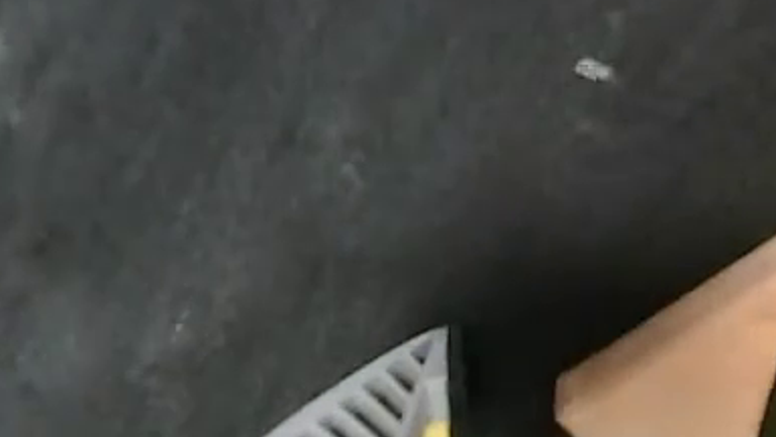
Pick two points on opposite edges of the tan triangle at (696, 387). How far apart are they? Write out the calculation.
Physical span ≈ 2.2 cm
Edges: (590, 358), (765, 406)
Span in the image = √((765 - 590)² + (406 - 358)²) = 181 px
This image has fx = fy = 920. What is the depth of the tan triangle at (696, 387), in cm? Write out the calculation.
Distance from the camera = focal length · physical span / span in the image = 920 · 2.2 / 181 = 11.2 cm
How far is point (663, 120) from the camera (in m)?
0.103
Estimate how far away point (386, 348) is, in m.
0.114
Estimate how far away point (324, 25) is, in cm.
9.9
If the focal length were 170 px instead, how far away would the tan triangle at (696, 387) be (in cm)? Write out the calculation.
Distance from the camera = focal length · physical span / span in the image = 170 · 2.2 / 181 = 2.1 cm
